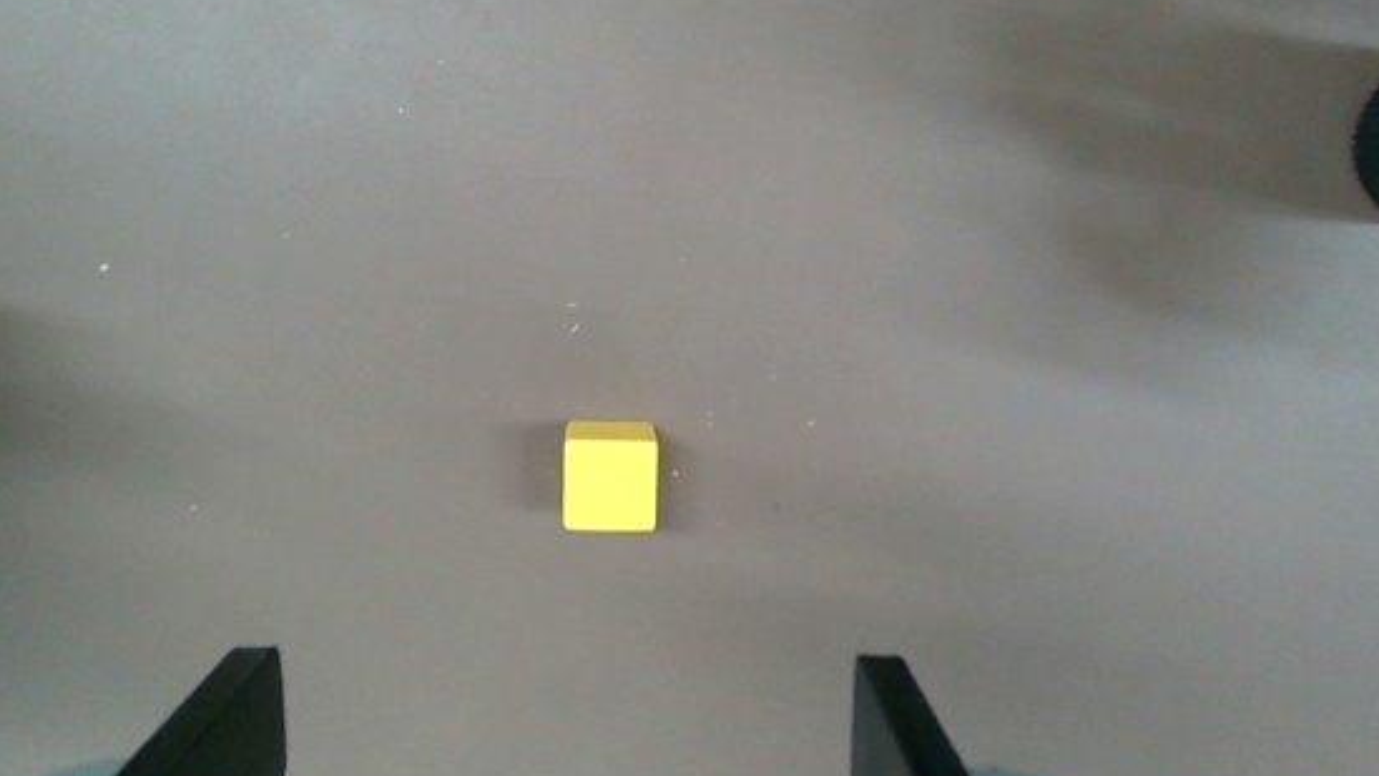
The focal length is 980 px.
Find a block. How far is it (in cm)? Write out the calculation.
Pixel: (611, 458)
Endpoints: (563, 475), (656, 475)
Apparent size = 656 − 563 = 93 px
Actual size ≈ 4.9 cm
Distance = focal length × actual size ÷ apparent size = 980 × 4.9 ÷ 93 = 51.6 cm
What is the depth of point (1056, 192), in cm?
55.5
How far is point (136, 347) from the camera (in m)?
0.55
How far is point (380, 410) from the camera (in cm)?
56.1
